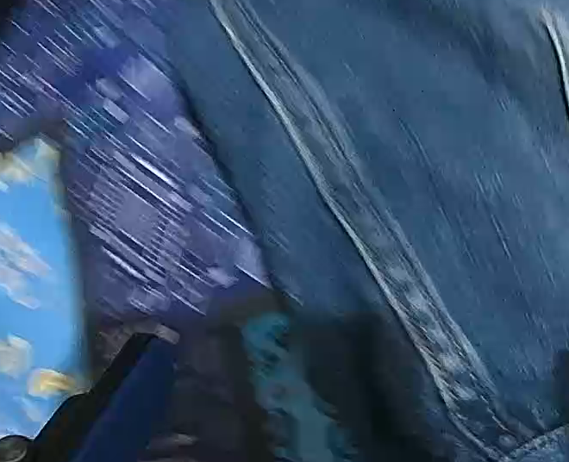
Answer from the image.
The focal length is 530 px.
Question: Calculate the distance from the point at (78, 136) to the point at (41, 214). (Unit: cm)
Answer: 3.0

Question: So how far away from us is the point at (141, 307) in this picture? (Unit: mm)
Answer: 160

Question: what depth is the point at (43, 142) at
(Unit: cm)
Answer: 17.7

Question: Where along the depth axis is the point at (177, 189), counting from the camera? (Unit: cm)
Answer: 16.9

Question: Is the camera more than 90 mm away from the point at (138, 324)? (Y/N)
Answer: Y

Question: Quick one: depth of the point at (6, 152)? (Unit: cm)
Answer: 18.0

